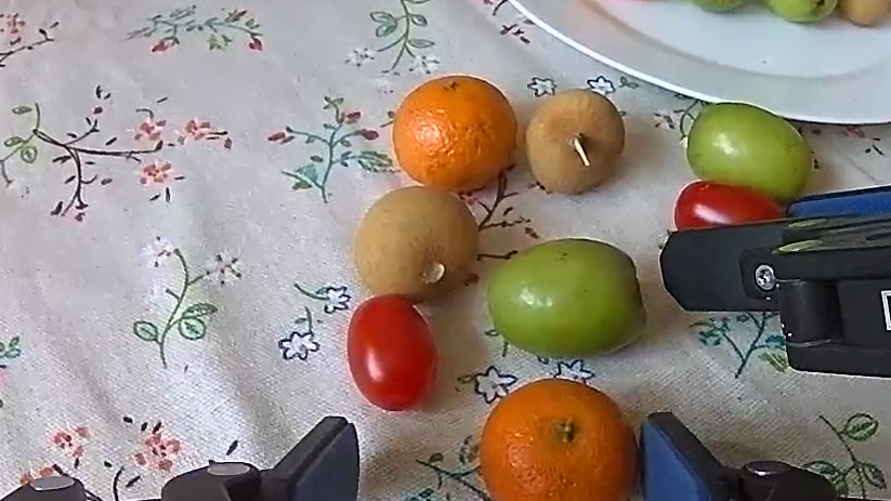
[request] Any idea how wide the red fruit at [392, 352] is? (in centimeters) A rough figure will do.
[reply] Looks like 2 centimeters.
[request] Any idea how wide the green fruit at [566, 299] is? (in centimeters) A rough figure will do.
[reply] Looks like 3 centimeters.
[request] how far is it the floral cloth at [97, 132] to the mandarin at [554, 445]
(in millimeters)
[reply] Roughly 180 millimeters.
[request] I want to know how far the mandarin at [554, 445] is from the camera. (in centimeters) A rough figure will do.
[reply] Approximately 15 centimeters.
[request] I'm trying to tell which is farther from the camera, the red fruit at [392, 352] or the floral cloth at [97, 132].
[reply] The more distant is the floral cloth.
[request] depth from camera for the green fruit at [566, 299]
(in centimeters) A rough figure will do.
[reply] It's roughly 17 centimeters from the lens.
